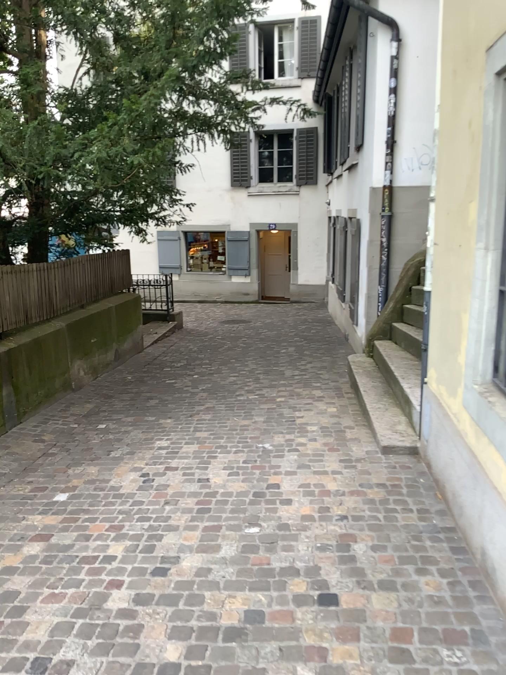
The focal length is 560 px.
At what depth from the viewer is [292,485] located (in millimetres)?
3553

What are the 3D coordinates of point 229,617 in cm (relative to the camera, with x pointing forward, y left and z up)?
(233, 9, -119)

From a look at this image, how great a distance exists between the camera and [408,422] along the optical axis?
4.47 metres

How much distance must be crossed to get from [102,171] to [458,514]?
11.7ft

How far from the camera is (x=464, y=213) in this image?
290 cm

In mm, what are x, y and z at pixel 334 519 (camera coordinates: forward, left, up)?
(3078, -453, -1037)

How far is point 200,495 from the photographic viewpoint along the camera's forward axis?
348 cm

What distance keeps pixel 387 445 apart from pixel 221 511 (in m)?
1.42

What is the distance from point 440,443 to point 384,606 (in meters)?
1.20

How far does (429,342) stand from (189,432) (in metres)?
2.14

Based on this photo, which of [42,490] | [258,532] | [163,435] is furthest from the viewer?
[163,435]

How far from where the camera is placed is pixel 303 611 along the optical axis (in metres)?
2.32

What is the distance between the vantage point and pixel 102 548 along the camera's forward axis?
9.55 ft

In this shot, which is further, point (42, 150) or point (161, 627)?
point (42, 150)

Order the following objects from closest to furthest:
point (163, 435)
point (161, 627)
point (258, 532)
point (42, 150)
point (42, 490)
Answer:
point (161, 627)
point (258, 532)
point (42, 490)
point (42, 150)
point (163, 435)

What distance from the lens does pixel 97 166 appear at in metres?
4.43

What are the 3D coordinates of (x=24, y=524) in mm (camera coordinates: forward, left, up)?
(3211, 1304, -1112)

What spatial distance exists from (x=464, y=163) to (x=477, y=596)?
2.05 m

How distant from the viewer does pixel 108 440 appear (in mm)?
4539

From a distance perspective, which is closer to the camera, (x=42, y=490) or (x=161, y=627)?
(x=161, y=627)

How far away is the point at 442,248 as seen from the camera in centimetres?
325

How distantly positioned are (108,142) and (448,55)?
246 cm
